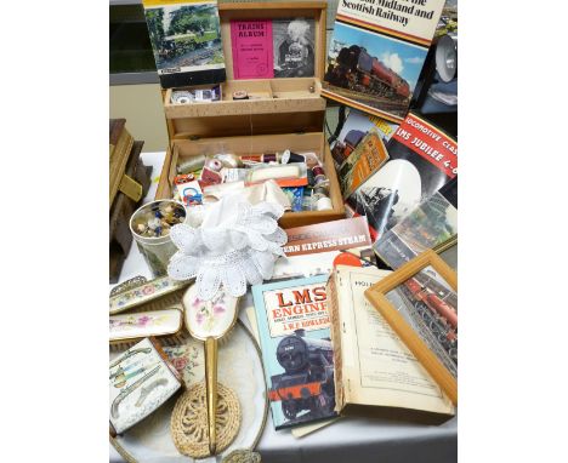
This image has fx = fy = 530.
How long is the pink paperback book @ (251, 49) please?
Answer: 12.2 cm
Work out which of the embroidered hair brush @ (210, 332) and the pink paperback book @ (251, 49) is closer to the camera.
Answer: The embroidered hair brush
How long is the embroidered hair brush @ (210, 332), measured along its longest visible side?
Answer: 25.2 cm
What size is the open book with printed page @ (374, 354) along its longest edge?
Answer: 19.7 cm
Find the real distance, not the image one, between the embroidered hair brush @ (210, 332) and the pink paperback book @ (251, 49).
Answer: 64.7 cm
